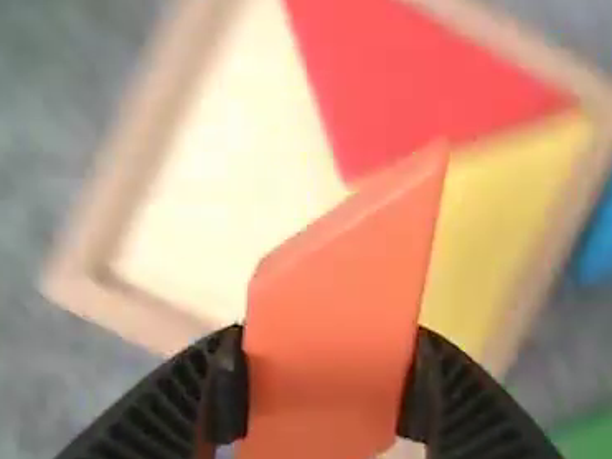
Given 50 cm, is the yellow triangle at (x=507, y=215) nearer the camera than that?
Yes.
What's the difference between how far the red triangle at (x=383, y=66) is and how far the orange parallelogram at (x=334, y=306) is from the camera?
Roughly 7.8 cm.
I want to know how far the spot at (x=358, y=369) is from the camera.
Roughly 12.4 cm.
Distance of the spot at (x=358, y=369) relative to the red triangle at (x=383, y=66)?
Roughly 10.0 cm.
How far does the camera sit from the spot at (x=522, y=151)?
Roughly 20.0 cm.
